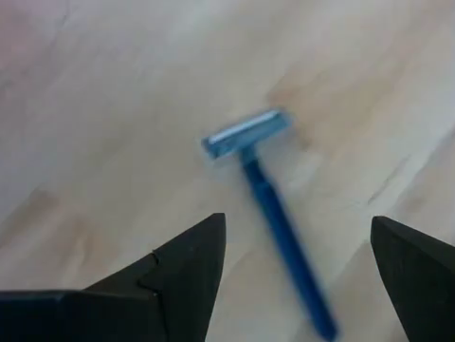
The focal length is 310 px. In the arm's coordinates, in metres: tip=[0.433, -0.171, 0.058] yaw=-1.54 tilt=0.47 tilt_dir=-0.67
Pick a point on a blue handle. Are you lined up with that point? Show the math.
Blue handle: at (265, 194)
Spot straight below the gripper: (273, 217)
Offset right in the picture ≈ -0.004 m
Offset up in the picture ≈ 0.010 m
Picture right, in the arm's axes = (cos(yaw), sin(yaw)) = (cos(-1.54), sin(-1.54)) = (0.031, -1.000)
Picture up, in the arm's axes = (-sin(yaw), cos(yaw)) = (1.000, 0.031)
Move = offset right × picture right + offset up × picture up = -0.004 × (0.031, -1.000) + 0.010 × (1.000, 0.031) = (0.010, 0.004) m
Goal = tip + move = (0.433, -0.171) + (0.010, 0.004) = (0.443, -0.167) m
Distance to move = √(0.010² + 0.004²) = 0.011 m
Lined up (within 0.02 m)? 0.011 < 0.02, so yes
